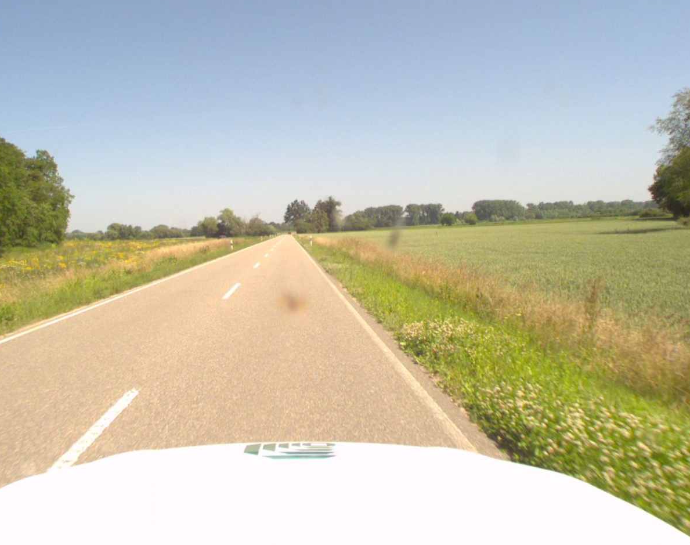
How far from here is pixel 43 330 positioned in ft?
29.6

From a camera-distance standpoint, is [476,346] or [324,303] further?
[324,303]

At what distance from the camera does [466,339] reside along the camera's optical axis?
6229mm

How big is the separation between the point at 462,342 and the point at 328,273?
557 inches

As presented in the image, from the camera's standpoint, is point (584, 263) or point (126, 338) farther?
point (584, 263)

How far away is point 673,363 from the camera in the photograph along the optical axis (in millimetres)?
5935

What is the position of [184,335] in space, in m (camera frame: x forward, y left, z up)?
(8.35, 2.49, -0.94)

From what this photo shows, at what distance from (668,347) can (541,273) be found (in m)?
15.9

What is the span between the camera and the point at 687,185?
66.3 m

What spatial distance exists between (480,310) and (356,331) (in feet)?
8.93

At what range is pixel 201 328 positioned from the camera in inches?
354

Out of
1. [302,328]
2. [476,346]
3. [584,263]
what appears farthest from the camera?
[584,263]

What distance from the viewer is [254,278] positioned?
19147 millimetres

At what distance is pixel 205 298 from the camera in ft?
44.2

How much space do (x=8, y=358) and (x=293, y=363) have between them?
367 cm

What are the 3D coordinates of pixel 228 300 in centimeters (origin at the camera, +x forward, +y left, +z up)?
(1277, 278, -64)

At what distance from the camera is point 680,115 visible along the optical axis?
67770 mm

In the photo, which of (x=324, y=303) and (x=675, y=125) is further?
(x=675, y=125)

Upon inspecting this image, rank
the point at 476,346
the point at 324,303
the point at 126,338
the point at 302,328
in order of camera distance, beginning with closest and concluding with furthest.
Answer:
the point at 476,346 → the point at 126,338 → the point at 302,328 → the point at 324,303

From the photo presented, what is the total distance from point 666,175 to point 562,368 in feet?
236

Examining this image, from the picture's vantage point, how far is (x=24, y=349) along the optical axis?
745cm

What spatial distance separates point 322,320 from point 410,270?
275 inches

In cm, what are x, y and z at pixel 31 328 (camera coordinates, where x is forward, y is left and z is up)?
(920, 545, -96)
